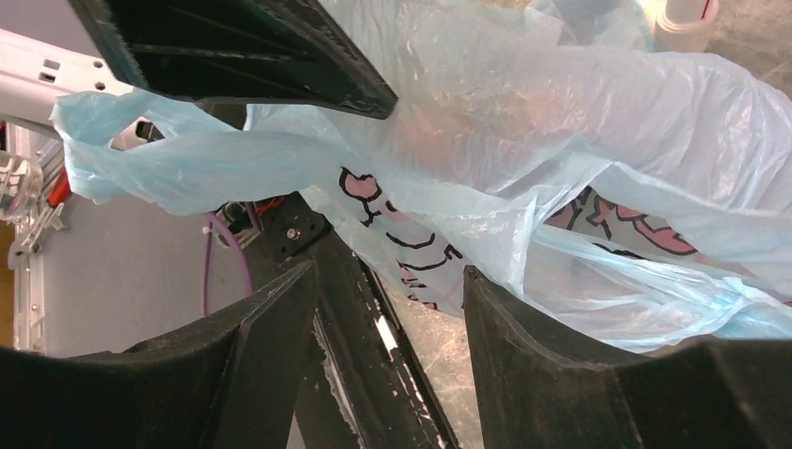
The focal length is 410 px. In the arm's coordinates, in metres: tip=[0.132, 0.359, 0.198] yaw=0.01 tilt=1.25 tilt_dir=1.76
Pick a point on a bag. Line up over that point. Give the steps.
Bag: at (545, 112)
Spot straight below the gripper: (510, 321)
Error right in the picture ~ 0.062 m
Error up in the picture ~ 0.043 m
Picture right, in the arm's axes = (cos(yaw), sin(yaw)) = (cos(0.01), sin(0.01)) = (1.000, 0.010)
Picture up, in the arm's axes = (-sin(yaw), cos(yaw)) = (-0.010, 1.000)
Move = error right * picture right + error up * picture up = 0.062 * (1.000, 0.010) + 0.043 * (-0.010, 1.000) = (0.062, 0.044) m
Target = tip + move = (0.132, 0.359) + (0.062, 0.044) = (0.194, 0.403) m
Length of the move = sqrt(0.062**2 + 0.044**2) = 0.076 m
Lined up to begin with (within 0.02 m)? 0.076 >= 0.02, so no
